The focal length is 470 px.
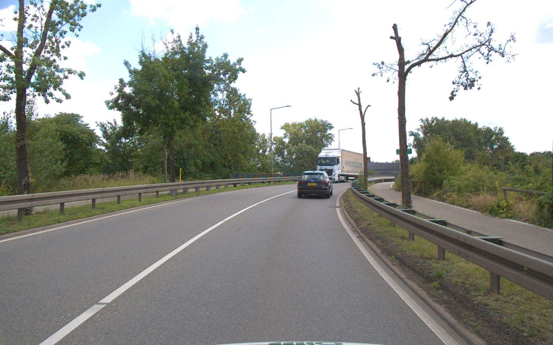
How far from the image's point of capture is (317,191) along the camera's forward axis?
79.3ft

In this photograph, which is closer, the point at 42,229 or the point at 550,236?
the point at 550,236

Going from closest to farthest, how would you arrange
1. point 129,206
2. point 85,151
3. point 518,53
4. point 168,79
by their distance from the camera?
point 518,53, point 129,206, point 168,79, point 85,151

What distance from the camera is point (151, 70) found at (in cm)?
2333

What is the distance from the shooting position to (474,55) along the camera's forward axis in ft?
39.7

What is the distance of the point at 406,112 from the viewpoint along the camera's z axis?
12.7 meters

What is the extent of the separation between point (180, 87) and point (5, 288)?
19063mm

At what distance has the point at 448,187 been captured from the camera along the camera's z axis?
20027 millimetres

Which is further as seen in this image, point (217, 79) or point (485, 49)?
point (217, 79)

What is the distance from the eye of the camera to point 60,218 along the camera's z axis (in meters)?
12.9

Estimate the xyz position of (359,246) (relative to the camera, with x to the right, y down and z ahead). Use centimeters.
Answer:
(161, 152, 962)

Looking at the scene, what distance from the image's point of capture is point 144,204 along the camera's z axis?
18.2 metres

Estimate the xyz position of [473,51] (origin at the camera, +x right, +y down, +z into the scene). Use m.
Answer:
(5.01, -2.92, 12.08)

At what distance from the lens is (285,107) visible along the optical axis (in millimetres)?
55417

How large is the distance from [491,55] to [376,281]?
837 cm

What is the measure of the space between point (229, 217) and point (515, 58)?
9.22 meters

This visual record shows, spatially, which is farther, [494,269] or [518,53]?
[518,53]

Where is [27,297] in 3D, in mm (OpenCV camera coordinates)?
(-2954, 1427, 5414)

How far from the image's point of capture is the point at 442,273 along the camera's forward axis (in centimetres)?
620

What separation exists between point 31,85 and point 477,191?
15089 mm

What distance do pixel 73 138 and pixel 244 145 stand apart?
19015 mm

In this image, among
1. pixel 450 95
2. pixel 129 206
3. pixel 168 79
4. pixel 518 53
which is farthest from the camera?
pixel 168 79

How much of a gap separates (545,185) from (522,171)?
1364 mm
